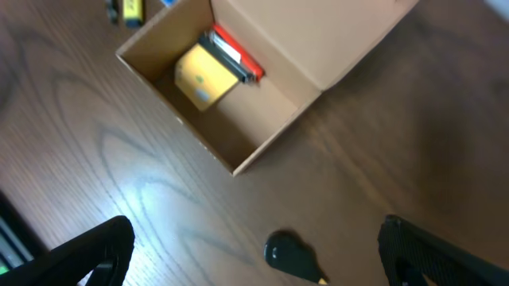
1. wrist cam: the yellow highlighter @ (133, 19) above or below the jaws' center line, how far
Up 7.9 cm
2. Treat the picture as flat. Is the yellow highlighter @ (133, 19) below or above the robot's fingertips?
Above
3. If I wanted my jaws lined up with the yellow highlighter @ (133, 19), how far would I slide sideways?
Left 17.9 cm
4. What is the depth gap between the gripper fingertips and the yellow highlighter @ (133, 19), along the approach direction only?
34.8 cm
